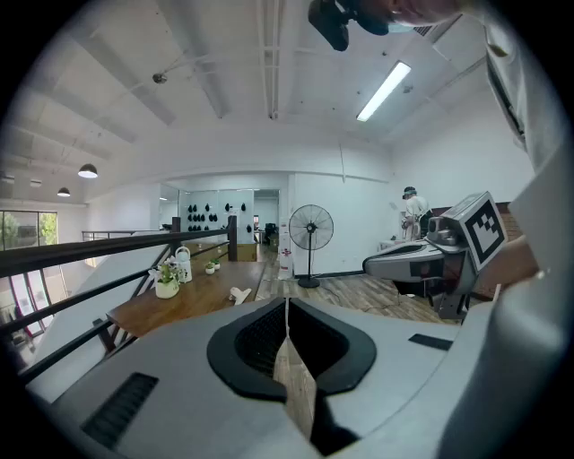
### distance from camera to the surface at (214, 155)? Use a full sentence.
Along the camera's viewing axis, the surface at (214, 155) is 2.46 metres out.

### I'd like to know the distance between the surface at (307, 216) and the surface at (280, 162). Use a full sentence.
The real-world distance between the surface at (307, 216) and the surface at (280, 162) is approximately 1.25 metres.

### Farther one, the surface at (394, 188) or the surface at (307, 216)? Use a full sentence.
In terms of distance to the camera, between the surface at (394, 188) and the surface at (307, 216) the larger belongs to the surface at (394, 188).

